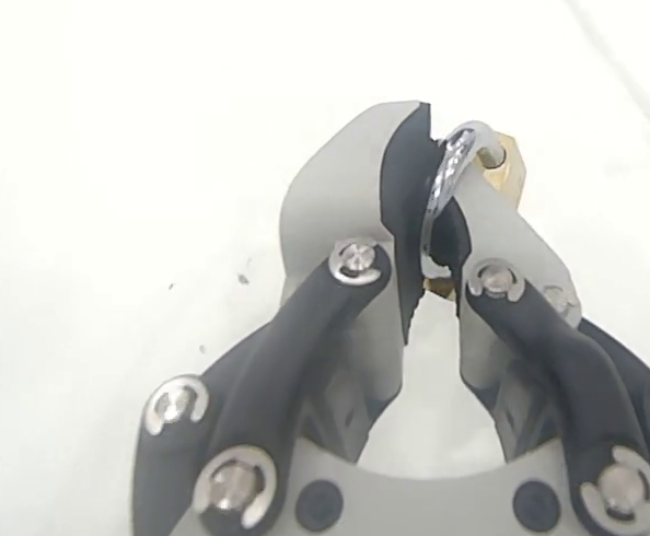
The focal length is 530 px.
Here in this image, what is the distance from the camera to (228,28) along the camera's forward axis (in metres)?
0.210

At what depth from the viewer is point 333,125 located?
0.656 feet

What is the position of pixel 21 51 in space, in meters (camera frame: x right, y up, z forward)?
(-0.123, 0.086, 0.220)

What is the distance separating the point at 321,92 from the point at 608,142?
115 millimetres

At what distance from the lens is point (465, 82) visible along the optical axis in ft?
0.634

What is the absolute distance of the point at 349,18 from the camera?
0.203m

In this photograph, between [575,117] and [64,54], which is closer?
[575,117]

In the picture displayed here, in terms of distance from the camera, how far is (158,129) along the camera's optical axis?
8.23 inches

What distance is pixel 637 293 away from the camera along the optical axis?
0.176m

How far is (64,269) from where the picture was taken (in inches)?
8.18

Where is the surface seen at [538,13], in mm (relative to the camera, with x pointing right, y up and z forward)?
(87, 104, 191)

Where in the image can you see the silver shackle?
(441, 197)

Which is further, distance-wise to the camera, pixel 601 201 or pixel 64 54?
pixel 64 54

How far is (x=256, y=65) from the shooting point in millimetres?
207

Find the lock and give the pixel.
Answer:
(511, 165)

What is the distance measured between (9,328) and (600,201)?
0.704ft
